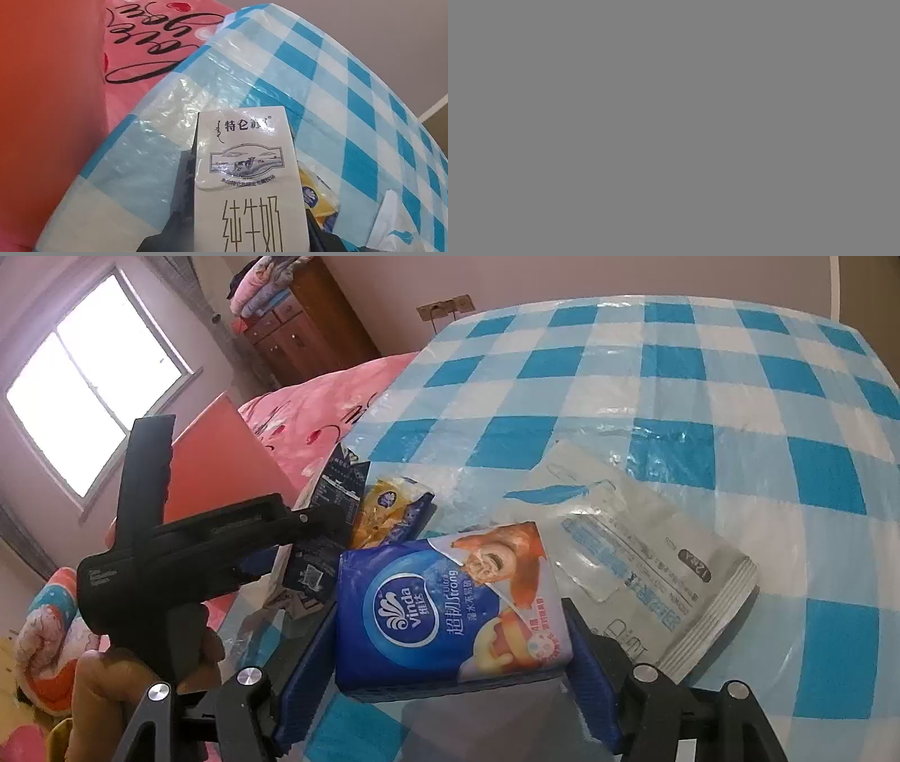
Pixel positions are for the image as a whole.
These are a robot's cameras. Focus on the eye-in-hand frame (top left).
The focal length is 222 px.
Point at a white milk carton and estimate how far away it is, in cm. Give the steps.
Location: (248, 219)
Endpoints: (193, 228), (307, 224)
Apparent size = √((307 − 193)² + (228 − 224)²) = 114 px
Real size ≈ 5.5 cm
Distance from the camera = focal length × real size ÷ apparent size = 222 × 5.5 ÷ 114 = 10.7 cm
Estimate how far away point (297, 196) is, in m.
0.107
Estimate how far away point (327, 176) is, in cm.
18.7
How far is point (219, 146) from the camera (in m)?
0.120
